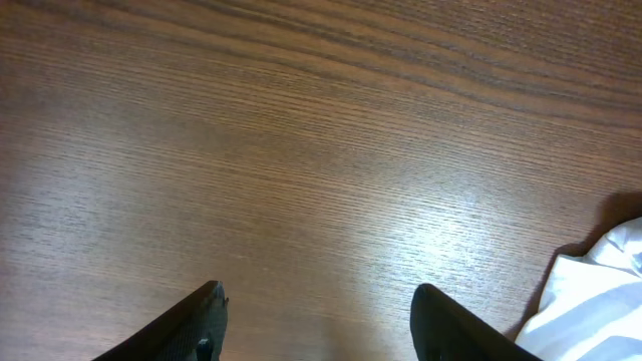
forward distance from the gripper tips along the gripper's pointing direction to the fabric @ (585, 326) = 9.6 centimetres
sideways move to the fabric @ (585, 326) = Right: 19.0 centimetres
